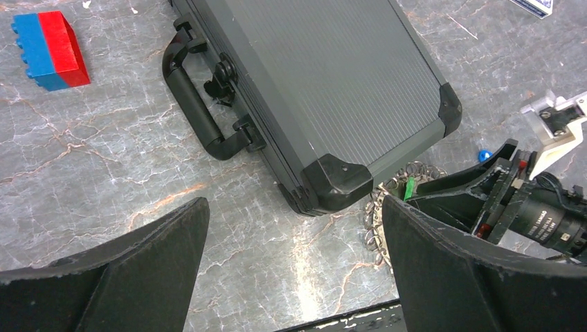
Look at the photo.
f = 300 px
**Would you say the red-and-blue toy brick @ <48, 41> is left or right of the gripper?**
Should be left.

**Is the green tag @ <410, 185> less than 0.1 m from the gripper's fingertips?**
no

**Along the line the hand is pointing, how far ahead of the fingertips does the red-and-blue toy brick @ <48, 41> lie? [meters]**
Roughly 0.193 m.

